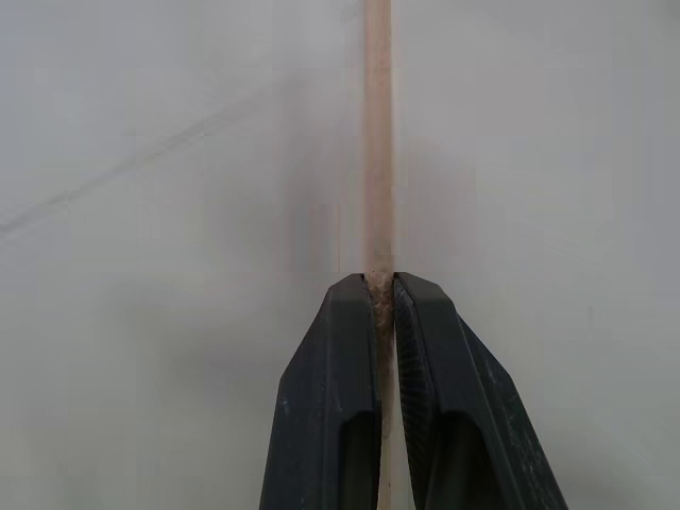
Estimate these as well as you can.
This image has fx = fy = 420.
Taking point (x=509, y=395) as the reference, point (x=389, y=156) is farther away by 5.5 centimeters.
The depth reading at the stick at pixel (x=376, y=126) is 12.1 centimeters.
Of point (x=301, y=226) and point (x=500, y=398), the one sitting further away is point (x=301, y=226).
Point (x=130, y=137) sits 14.0 centimeters from the camera.
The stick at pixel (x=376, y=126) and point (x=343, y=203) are 2.5 centimeters apart.
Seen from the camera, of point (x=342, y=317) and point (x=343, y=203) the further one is point (x=343, y=203).
